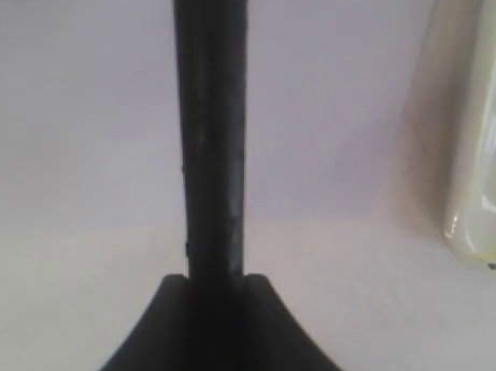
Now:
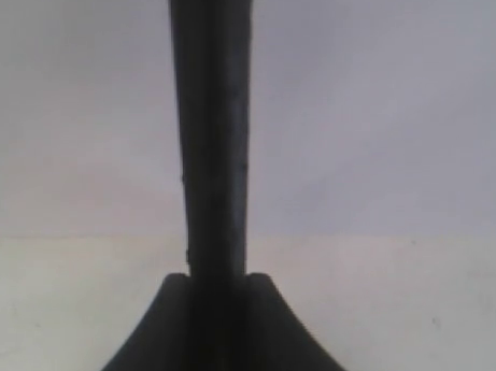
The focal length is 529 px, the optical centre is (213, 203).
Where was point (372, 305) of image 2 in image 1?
hidden
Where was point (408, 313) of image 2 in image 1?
hidden
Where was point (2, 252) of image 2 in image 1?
out of view
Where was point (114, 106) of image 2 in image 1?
out of view
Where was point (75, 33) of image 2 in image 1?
out of view
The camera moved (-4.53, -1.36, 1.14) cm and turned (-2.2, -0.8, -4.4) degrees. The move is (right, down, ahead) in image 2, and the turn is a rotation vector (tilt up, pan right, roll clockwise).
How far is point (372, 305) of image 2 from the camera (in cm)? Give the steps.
Same point in image 1: hidden, so can't triangulate
Depth ≈ 15.5 cm
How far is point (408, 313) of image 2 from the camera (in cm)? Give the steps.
Same point in image 1: hidden, so can't triangulate
Depth ≈ 15.9 cm
